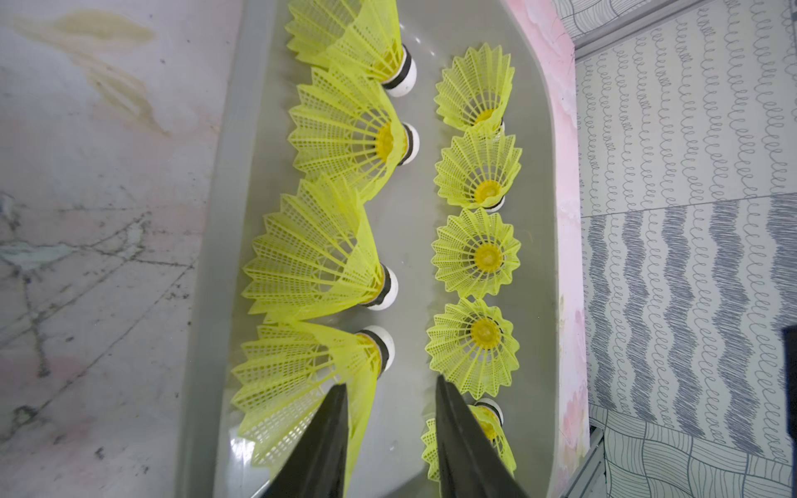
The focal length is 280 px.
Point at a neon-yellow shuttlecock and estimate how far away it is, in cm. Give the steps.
Pixel: (474, 89)
Opposite edges: (441, 81), (510, 93)
Apparent span = √((510 - 441)² + (93 - 81)²) = 70 px
Physical span ≈ 5.9 cm
Distance = focal length · physical span / apparent span = 280 · 5.9 / 70 = 23.6 cm
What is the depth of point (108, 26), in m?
0.107
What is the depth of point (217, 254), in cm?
7.4
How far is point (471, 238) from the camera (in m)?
0.243
